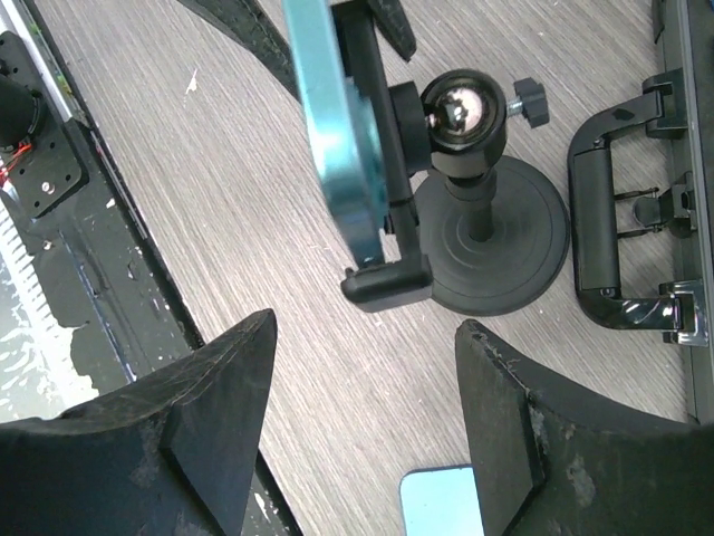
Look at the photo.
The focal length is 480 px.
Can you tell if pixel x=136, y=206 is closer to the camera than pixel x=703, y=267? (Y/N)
N
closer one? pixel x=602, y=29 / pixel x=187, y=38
pixel x=602, y=29
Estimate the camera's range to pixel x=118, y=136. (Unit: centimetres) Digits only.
44.8
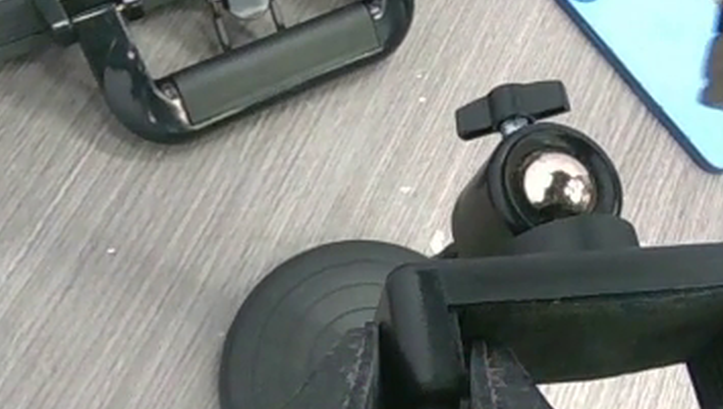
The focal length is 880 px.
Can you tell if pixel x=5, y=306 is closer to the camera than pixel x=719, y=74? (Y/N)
N
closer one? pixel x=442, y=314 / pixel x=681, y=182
pixel x=442, y=314
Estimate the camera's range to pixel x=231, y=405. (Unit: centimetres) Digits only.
33.2
